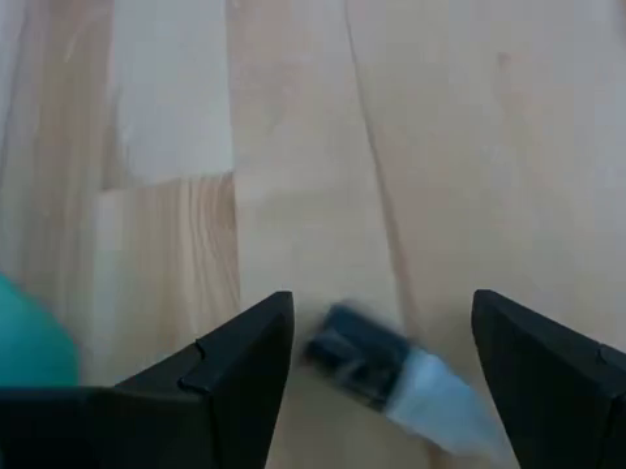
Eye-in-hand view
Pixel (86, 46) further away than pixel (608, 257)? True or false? true
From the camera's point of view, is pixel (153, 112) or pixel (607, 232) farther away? pixel (153, 112)
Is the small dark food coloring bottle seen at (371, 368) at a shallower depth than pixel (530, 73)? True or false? true
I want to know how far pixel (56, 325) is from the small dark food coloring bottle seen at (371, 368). 3.4 inches
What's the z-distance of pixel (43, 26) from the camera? 6.7 inches
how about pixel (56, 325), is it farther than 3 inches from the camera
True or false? true
